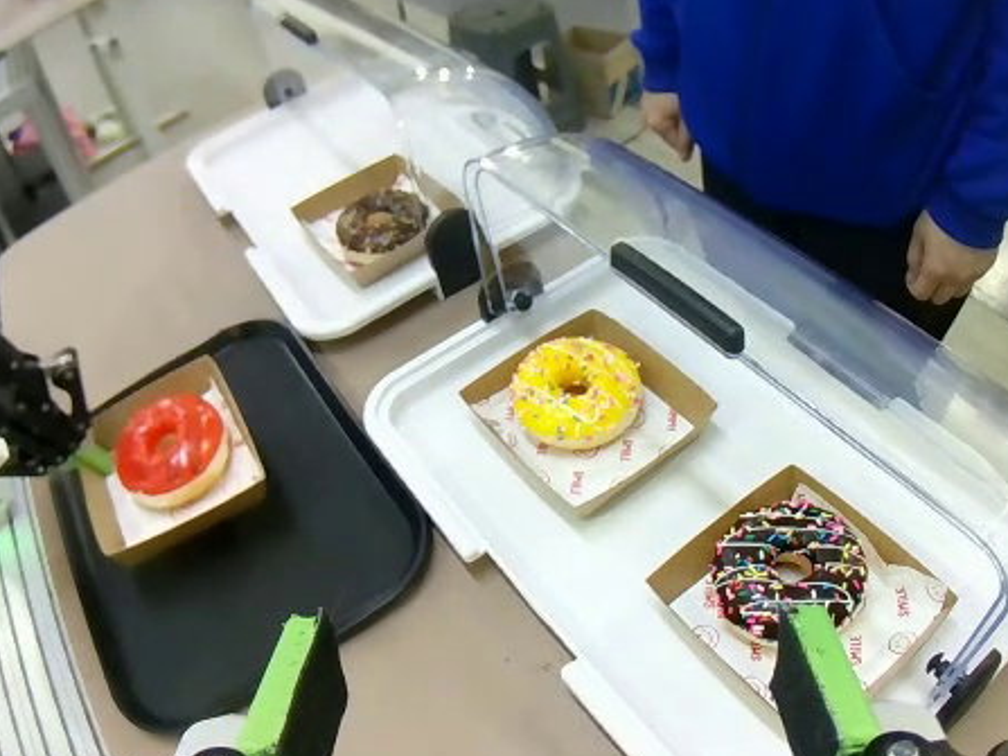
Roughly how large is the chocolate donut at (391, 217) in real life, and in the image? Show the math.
True span ~ 9.0 cm
Edges: (340, 242), (423, 201)
Span in pixels = sqrt((423 - 340)**2 + (242 - 201)**2) = 93 px
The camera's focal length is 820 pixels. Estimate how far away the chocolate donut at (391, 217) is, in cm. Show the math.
Distance from the camera = focal length * true span / span in pixels = 820 * 9.0 / 93 = 79.4 cm
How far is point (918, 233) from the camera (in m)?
0.69
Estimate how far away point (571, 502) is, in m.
0.54
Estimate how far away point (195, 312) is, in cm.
74.1
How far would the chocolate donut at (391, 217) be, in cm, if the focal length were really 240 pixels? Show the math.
Distance from the camera = focal length * true span / span in pixels = 240 * 9.0 / 93 = 23.2 cm
